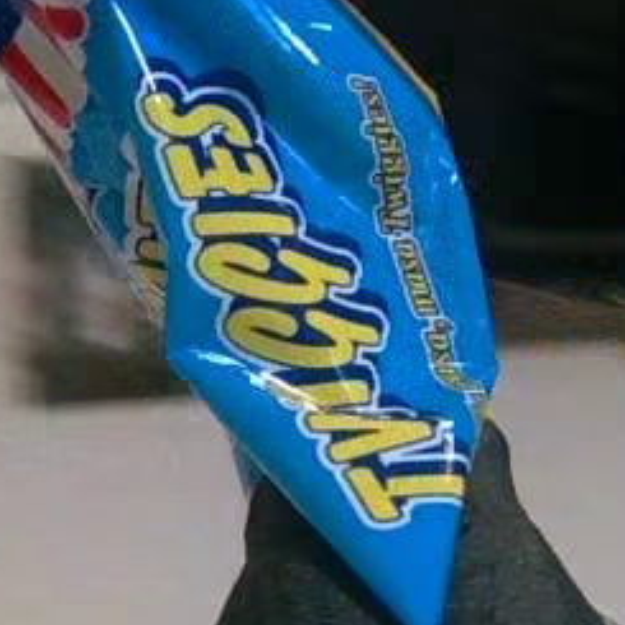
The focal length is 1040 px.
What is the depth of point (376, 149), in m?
0.093
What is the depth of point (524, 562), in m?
0.077
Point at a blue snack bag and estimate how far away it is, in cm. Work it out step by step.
Location: (248, 146)
Endpoints: (112, 253), (414, 77)
Apparent size = √((414 − 112)² + (253 − 77)²) = 350 px
Physical size ≈ 3.3 cm
Depth = focal length × physical size ÷ apparent size = 1040 × 3.3 ÷ 350 = 9.8 cm
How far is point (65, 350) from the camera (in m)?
1.112
